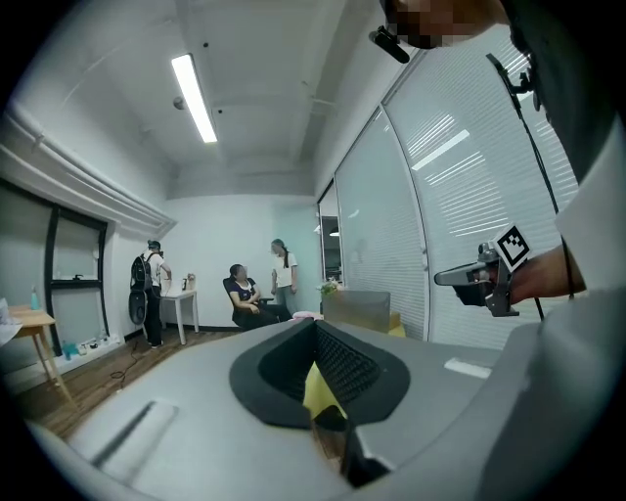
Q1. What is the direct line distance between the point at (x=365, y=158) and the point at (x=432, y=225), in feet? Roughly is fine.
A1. roughly 3 feet

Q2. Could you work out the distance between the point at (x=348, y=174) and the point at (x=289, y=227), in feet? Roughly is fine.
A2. Looks like 5 feet.

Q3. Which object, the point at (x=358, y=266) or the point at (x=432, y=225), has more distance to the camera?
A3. The point at (x=358, y=266) is more distant.

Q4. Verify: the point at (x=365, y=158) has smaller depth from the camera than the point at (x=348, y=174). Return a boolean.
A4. True

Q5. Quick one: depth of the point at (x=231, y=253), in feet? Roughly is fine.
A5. 8 feet.

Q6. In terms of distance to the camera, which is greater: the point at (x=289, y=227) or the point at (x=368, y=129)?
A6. The more distant is the point at (x=289, y=227).

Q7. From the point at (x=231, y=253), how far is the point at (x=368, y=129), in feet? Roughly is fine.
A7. Best guess: 9 feet.

